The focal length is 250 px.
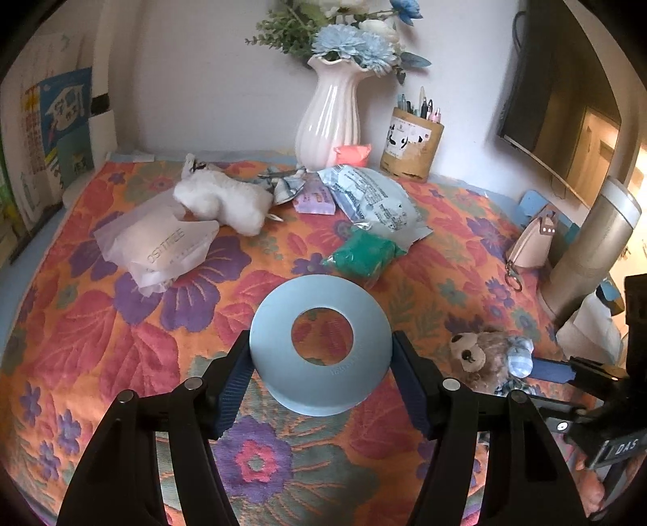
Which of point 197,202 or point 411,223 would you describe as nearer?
point 197,202

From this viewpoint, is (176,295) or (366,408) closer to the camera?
(366,408)

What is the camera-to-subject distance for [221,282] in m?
0.172

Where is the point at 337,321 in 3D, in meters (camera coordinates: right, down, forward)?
(0.011, 0.035, 0.169)

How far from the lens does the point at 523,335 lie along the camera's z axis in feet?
0.608

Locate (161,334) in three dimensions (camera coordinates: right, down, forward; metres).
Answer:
(-0.102, 0.041, 0.131)

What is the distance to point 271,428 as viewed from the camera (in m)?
0.109

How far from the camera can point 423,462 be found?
4.01 inches

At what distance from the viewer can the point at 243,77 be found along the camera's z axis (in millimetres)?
293

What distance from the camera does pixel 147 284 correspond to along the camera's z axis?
0.391 ft

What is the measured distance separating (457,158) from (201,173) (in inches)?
21.17

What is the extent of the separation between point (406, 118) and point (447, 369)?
375 millimetres

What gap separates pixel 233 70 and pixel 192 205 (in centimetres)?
28.1

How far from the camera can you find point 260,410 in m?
0.115

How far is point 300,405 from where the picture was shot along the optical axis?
89 mm

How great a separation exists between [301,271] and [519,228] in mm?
482

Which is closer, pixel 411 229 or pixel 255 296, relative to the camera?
pixel 255 296

